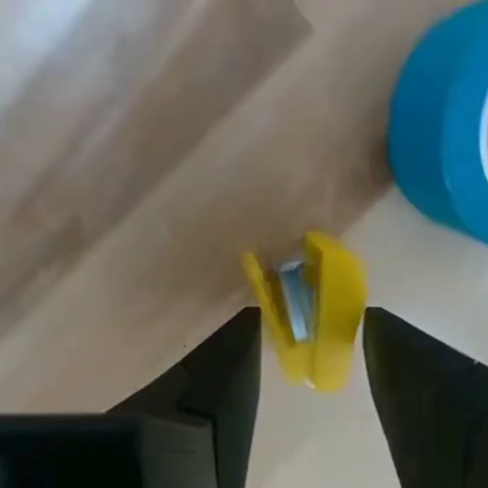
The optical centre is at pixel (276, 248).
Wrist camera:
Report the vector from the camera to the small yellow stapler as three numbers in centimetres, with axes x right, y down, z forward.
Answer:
(0.8, 1.0, 10.4)
